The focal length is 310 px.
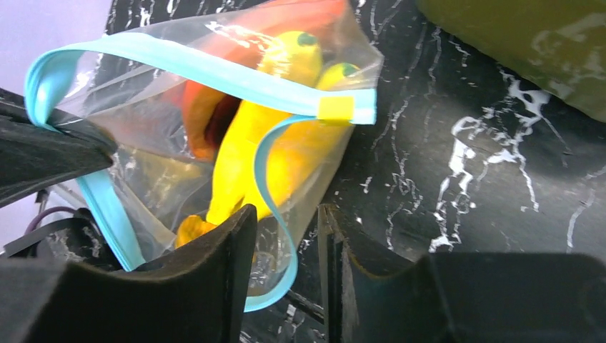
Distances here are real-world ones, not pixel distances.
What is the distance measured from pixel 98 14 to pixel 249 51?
1.740 ft

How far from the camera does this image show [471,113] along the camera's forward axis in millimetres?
260

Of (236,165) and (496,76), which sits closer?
(236,165)

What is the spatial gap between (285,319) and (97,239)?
215mm

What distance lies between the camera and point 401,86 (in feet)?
0.944

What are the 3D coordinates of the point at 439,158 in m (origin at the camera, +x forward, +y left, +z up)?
(0.269, -0.119, 0.014)

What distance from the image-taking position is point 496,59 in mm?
242

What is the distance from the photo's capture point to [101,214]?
156 millimetres

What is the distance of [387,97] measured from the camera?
0.959 ft

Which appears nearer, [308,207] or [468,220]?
[468,220]

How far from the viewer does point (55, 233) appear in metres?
0.304

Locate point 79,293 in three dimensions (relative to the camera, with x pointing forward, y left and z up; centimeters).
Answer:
(3.5, 2.6, -1.4)

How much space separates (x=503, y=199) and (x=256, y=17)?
227mm

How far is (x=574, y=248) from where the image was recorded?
8.81 inches

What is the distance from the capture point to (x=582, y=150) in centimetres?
22.5

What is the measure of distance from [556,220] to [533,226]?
0.59 inches

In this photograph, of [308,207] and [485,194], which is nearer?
[485,194]
